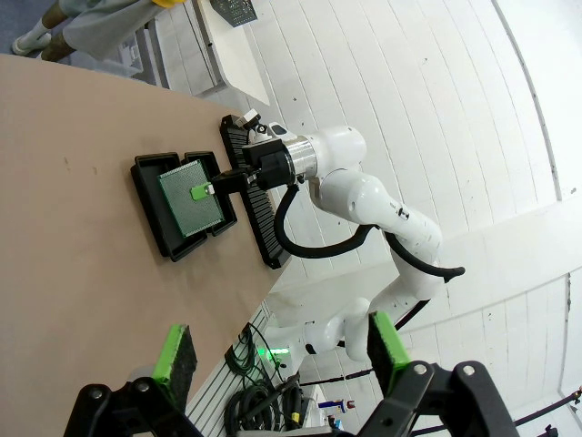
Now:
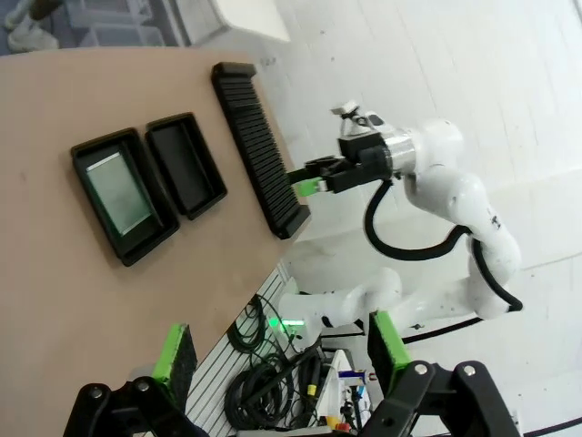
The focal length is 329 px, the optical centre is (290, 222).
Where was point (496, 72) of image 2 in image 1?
[449, 133]
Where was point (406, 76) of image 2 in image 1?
[368, 140]
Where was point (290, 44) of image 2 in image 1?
[268, 107]
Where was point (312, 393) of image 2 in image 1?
[296, 420]
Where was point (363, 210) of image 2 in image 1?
[328, 263]
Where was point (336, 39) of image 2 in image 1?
[306, 105]
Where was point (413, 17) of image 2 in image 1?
[376, 86]
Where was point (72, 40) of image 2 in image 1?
hidden
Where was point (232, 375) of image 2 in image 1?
[229, 394]
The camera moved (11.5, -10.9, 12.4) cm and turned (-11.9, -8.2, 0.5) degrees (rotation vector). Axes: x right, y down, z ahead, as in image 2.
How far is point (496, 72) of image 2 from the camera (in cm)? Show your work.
Same point in image 1: (449, 133)
Lens distortion: too large to triangulate
Depth by eye ≈ 144.8 cm
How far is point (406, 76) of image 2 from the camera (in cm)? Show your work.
Same point in image 1: (368, 140)
Lens distortion: too large to triangulate
Depth by eye ≈ 165.4 cm
